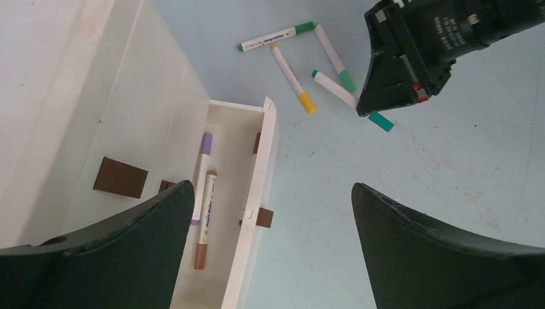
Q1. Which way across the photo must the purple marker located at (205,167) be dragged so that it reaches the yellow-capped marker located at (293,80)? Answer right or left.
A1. Right

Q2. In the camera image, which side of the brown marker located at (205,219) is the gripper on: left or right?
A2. Right

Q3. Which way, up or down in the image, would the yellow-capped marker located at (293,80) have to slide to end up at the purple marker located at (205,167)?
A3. Down

